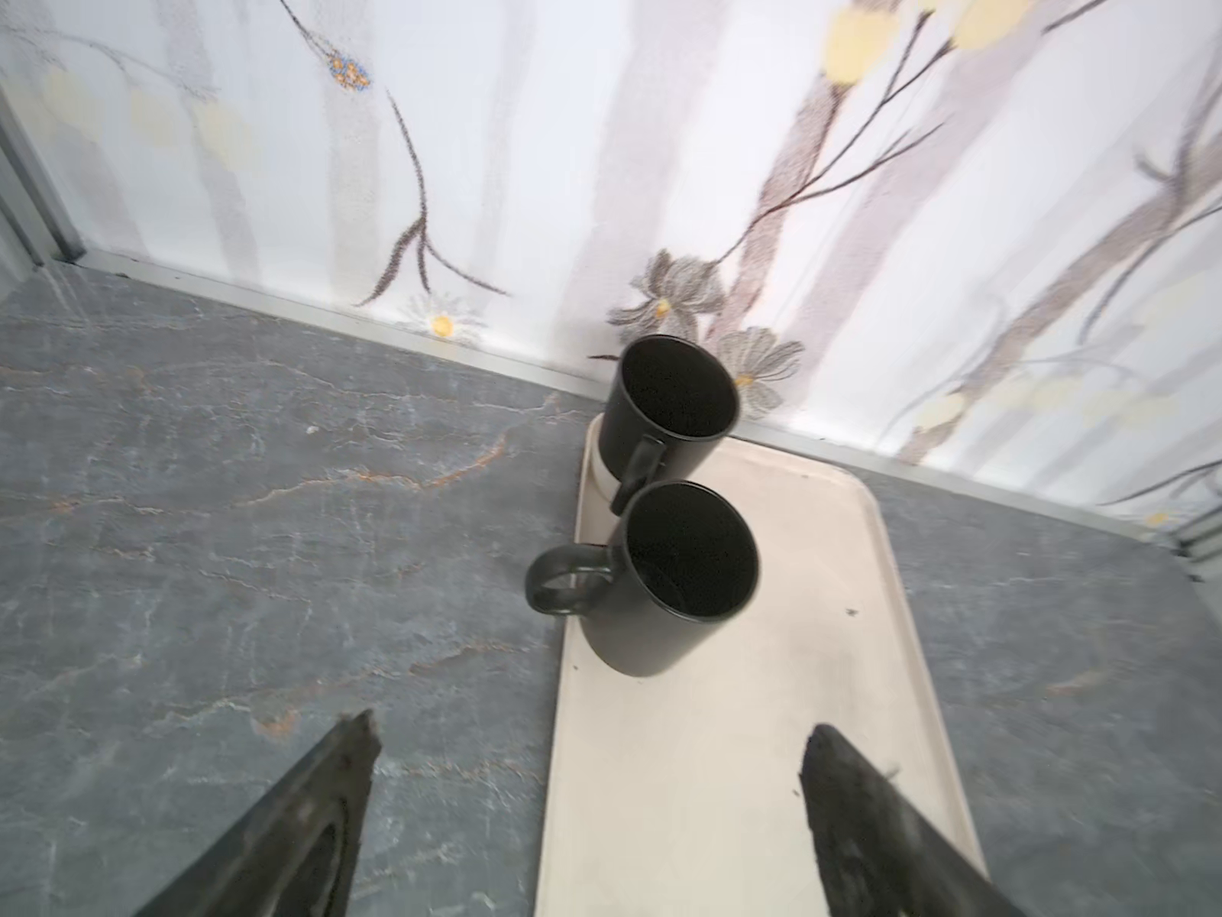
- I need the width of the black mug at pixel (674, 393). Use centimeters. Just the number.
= 7.1
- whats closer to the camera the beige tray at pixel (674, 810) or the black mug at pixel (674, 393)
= beige tray
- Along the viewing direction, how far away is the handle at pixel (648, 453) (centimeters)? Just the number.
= 31.5
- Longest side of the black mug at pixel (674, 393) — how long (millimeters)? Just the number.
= 107
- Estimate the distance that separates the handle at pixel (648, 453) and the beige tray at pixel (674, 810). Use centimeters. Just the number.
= 19.0
